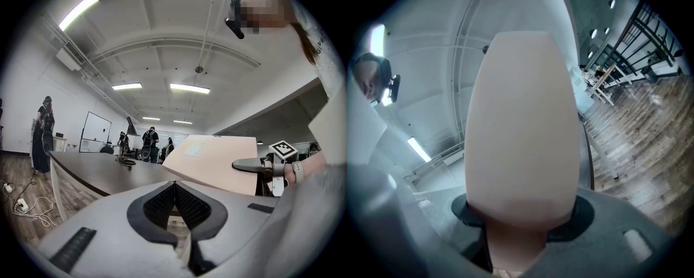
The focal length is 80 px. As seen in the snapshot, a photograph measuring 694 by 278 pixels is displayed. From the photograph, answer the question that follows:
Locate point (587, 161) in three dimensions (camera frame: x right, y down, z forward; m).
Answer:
(0.251, 0.084, 0.252)

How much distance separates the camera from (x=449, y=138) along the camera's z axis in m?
2.79

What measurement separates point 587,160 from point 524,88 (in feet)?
1.10

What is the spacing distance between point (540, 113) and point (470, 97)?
335.4 centimetres

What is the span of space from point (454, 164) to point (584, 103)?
7.50 meters

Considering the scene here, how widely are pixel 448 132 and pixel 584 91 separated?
697.4cm

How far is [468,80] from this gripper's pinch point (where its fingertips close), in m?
3.06

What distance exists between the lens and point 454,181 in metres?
2.70

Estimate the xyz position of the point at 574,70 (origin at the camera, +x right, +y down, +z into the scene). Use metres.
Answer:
(3.356, -4.249, 3.600)

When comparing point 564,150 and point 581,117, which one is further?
point 581,117

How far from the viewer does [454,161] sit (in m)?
3.14

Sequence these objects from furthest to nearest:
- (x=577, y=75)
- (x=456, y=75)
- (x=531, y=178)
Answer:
(x=577, y=75) → (x=456, y=75) → (x=531, y=178)

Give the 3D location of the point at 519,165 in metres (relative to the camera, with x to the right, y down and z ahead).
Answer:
(0.000, 0.024, 0.076)

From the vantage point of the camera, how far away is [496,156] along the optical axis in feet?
0.25

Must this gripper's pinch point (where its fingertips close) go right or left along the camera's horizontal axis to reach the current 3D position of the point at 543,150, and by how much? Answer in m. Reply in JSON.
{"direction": "right", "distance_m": 0.029}

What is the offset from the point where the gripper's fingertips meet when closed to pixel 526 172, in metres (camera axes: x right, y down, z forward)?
(0.013, -0.021, -0.031)

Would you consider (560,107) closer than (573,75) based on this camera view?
Yes

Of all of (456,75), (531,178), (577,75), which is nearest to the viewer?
(531,178)

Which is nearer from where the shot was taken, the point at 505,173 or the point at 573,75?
the point at 505,173

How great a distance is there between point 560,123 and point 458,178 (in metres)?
4.24

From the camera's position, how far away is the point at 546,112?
0.08 meters

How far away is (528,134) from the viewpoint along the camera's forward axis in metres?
0.08

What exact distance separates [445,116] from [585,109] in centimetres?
655.6

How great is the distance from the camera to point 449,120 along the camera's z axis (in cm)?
229.9

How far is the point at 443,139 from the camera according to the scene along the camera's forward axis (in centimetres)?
253.5

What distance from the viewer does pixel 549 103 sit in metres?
0.08

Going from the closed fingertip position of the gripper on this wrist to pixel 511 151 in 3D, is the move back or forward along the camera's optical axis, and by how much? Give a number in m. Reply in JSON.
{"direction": "back", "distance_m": 0.030}
